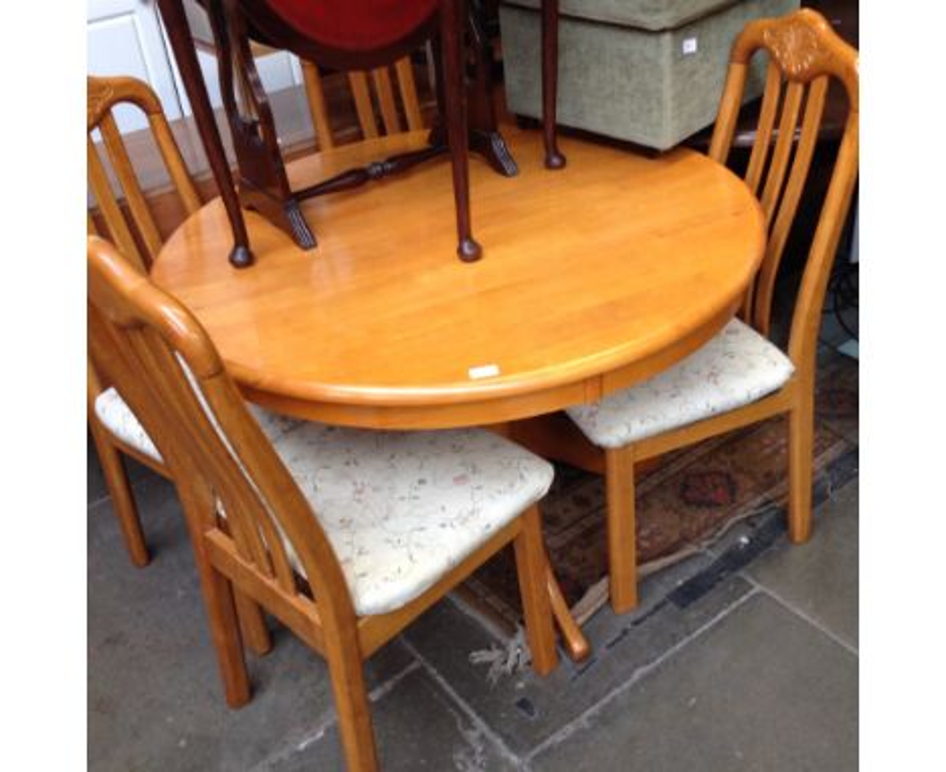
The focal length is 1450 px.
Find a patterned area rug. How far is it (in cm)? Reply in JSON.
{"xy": [674, 504], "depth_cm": 265.4}
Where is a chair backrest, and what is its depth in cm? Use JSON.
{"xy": [209, 439], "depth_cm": 177.7}
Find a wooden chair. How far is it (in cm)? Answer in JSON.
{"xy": [744, 344], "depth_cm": 236.0}
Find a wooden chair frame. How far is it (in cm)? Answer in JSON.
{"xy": [136, 247], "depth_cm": 248.1}
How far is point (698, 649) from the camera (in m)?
2.354
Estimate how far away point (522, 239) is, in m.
2.215
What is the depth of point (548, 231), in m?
2.229
